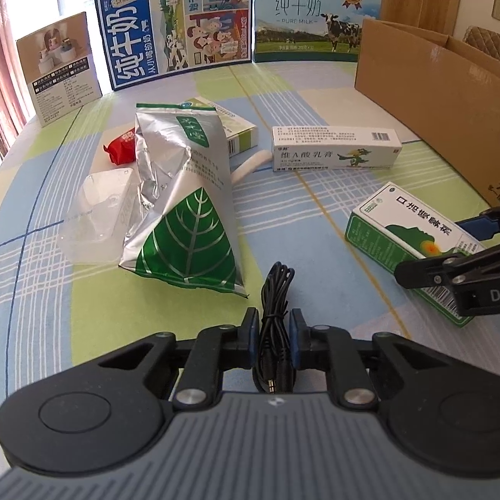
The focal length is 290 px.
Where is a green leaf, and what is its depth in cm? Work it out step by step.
Location: (188, 250)
Edges: (184, 287), (195, 191)
Span in the image = √((195 − 184)² + (287 − 191)²) = 97 px
True span ≈ 6.0 cm
Distance from the camera = focal length × true span ÷ span in the image = 290 × 6.0 ÷ 97 = 17.9 cm
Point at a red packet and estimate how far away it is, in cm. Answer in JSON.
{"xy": [122, 150], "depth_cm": 25.9}
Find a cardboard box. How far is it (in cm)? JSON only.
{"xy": [495, 125], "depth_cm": 20.6}
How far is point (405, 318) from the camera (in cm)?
17.4
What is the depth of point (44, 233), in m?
0.212
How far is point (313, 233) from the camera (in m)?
0.221
